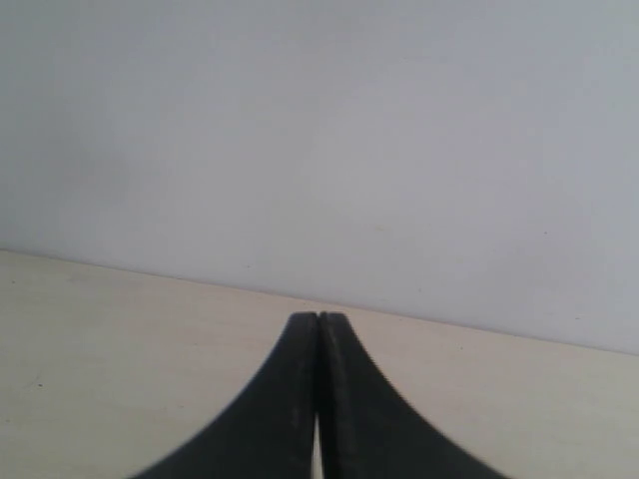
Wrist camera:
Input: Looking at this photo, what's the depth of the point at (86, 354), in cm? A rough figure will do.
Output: It's about 49 centimetres away.
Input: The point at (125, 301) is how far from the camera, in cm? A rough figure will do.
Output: Roughly 61 centimetres.
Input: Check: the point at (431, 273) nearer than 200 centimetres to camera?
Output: Yes.
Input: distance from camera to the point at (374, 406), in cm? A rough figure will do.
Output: 8 centimetres.
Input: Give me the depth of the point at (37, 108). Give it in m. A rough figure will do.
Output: About 0.62 metres.
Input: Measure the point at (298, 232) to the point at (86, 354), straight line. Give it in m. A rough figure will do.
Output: Best guess: 0.30 metres.
